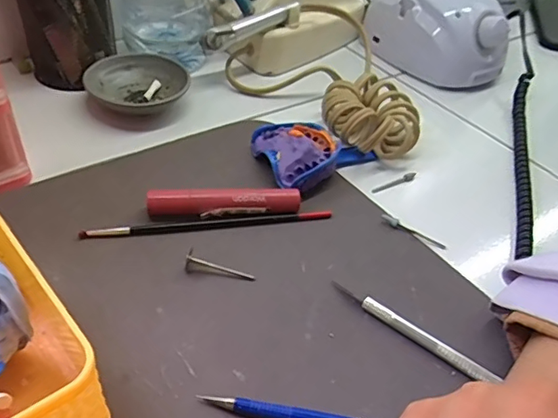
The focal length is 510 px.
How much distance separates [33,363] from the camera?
9.87 inches

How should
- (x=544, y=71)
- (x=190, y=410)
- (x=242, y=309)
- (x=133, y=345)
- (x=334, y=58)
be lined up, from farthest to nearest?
(x=544, y=71) → (x=334, y=58) → (x=242, y=309) → (x=133, y=345) → (x=190, y=410)

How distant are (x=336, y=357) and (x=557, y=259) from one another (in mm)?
132

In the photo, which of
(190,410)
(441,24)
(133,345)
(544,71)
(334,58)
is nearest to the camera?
(190,410)

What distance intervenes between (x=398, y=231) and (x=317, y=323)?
0.107m

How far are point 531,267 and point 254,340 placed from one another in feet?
0.539

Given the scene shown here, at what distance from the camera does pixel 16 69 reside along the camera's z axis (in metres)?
0.488

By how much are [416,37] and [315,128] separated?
20.2cm

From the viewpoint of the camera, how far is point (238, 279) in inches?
12.45

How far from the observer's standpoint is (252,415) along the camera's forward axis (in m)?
0.248

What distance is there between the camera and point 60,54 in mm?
457

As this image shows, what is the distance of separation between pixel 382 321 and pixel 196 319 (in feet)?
0.365

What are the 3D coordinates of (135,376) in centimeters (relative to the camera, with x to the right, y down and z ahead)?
(-7.5, 8.9, 25.9)

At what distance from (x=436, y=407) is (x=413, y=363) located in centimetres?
12.3

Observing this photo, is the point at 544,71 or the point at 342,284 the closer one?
the point at 342,284

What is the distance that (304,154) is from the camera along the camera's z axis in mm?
389

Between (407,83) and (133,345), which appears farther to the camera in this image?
(407,83)

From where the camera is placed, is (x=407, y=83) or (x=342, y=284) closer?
(x=342, y=284)

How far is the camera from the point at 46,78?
472 millimetres

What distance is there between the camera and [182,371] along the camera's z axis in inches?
10.43

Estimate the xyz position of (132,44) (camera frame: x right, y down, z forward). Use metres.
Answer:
(-0.142, -0.158, 0.503)

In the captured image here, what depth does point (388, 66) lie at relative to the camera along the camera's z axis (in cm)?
58.0

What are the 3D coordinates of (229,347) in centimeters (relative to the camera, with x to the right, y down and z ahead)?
(-2.8, 7.8, 28.0)
